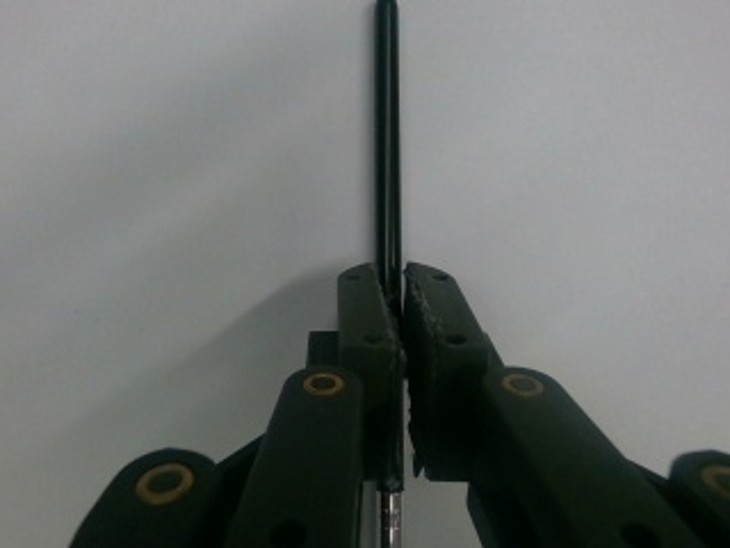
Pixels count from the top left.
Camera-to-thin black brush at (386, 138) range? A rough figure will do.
12 centimeters
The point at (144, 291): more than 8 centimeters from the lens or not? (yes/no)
yes
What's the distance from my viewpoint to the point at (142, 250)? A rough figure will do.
11 centimeters
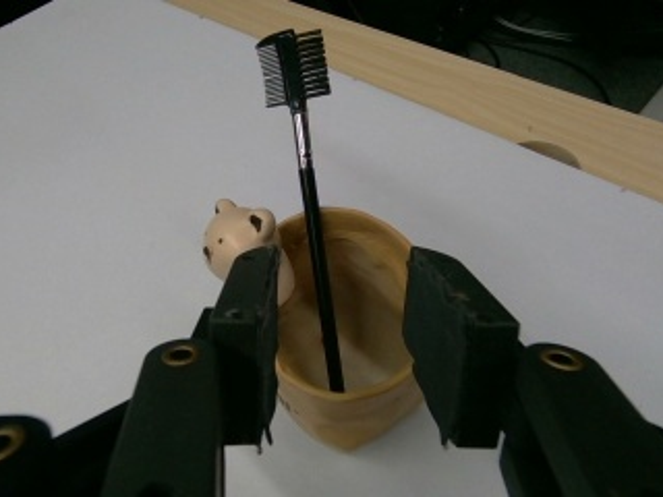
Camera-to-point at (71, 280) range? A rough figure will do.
26 centimeters
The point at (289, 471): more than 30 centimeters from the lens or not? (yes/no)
no
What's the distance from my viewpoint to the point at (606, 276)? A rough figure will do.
24 centimeters
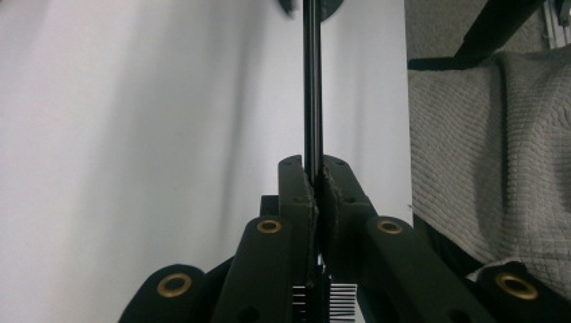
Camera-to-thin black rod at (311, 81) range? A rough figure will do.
10 centimeters
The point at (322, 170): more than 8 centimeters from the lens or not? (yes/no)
yes
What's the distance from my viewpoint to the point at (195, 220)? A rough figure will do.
18 centimeters
